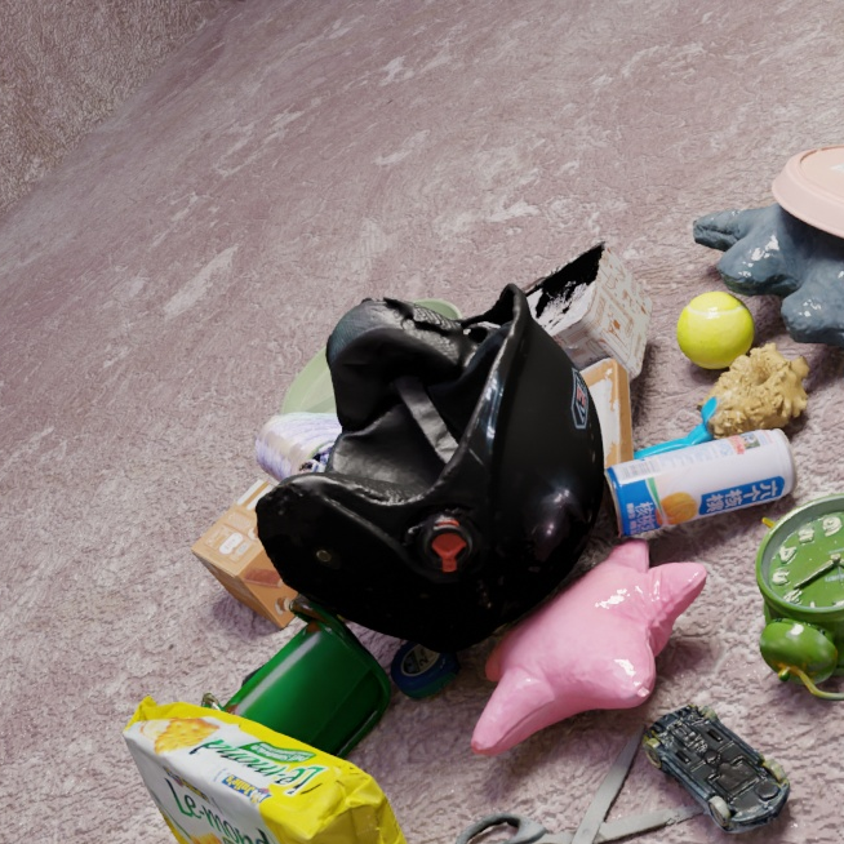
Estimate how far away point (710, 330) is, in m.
0.976
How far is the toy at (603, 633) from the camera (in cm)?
79.7
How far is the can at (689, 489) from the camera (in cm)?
86.5
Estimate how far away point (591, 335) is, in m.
0.970
